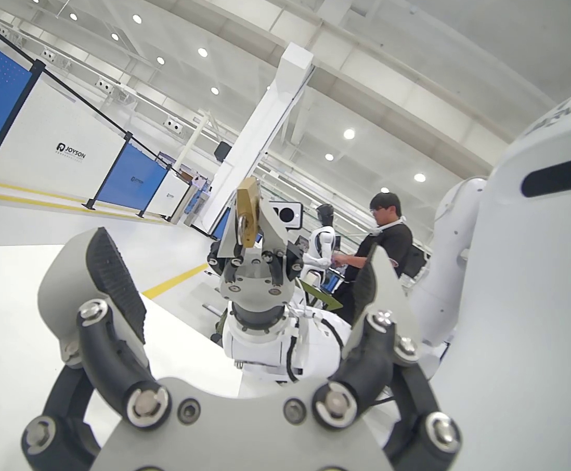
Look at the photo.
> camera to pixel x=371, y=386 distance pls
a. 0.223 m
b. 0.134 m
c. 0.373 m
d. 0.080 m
d. 0.080 m
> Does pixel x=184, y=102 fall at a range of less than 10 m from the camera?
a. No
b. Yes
b. Yes
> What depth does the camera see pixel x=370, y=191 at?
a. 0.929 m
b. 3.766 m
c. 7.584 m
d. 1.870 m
c. 7.584 m
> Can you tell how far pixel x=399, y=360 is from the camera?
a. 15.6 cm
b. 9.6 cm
b. 9.6 cm
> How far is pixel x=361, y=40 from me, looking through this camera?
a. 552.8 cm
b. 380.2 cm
a. 552.8 cm
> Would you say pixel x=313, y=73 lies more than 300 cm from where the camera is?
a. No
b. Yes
b. Yes
